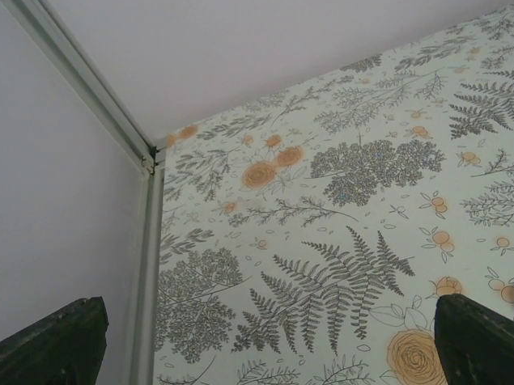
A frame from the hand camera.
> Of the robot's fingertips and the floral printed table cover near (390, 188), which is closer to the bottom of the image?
the robot's fingertips
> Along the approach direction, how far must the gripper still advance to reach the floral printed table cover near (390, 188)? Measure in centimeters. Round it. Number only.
23
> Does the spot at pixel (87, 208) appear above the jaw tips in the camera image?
yes
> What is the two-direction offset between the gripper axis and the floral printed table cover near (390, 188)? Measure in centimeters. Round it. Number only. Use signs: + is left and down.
[-12, 7]
